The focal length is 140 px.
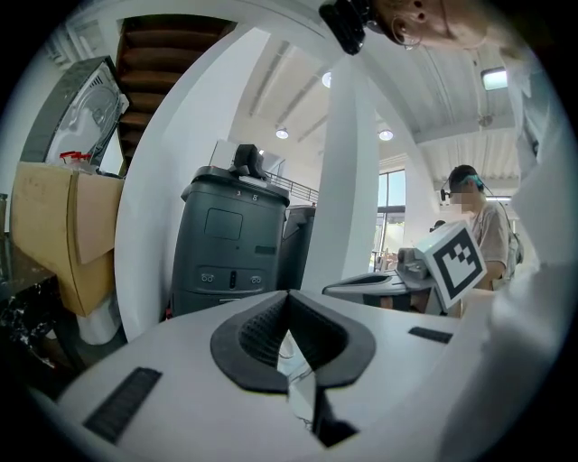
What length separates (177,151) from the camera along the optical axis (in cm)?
52.3

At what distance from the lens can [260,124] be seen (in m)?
4.647

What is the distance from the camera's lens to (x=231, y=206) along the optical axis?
578 mm

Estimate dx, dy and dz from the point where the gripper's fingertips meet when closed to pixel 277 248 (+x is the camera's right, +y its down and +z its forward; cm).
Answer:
(-6.2, 6.2, 62.0)

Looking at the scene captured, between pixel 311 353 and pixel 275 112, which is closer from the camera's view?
pixel 311 353

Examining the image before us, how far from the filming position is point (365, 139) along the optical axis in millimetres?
542

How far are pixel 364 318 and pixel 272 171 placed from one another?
6.254 m

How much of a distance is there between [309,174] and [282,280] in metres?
5.789

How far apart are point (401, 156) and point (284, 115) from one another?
5.227m

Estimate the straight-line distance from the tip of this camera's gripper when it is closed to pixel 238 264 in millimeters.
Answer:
558

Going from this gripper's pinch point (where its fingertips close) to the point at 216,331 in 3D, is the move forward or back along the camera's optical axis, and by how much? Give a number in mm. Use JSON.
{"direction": "back", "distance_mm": 57}

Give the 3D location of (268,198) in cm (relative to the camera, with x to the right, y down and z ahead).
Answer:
(-9.6, -14.3, 67.5)

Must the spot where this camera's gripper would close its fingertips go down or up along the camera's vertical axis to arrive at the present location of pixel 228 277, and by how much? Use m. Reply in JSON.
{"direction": "down", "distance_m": 0.177}

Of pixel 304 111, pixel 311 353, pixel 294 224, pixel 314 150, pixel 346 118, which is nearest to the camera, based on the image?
pixel 311 353

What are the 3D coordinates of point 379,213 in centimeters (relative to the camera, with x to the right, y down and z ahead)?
(420.5, -63.8, 554.1)

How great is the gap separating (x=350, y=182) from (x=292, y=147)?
5.796 meters

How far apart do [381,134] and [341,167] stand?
5969mm

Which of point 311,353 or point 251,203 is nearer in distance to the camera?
point 311,353

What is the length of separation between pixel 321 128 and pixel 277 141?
182.2cm

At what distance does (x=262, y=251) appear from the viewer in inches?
26.34

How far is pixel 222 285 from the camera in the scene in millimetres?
562

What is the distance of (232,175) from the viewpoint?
52.3 cm

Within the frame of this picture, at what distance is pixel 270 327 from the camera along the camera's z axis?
8.1 cm

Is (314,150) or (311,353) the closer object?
(311,353)

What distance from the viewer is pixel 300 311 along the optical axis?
8.7cm

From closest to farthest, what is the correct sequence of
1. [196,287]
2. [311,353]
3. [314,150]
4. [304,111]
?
[311,353], [196,287], [304,111], [314,150]

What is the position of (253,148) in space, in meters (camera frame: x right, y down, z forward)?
(-0.175, -0.404, 0.630)
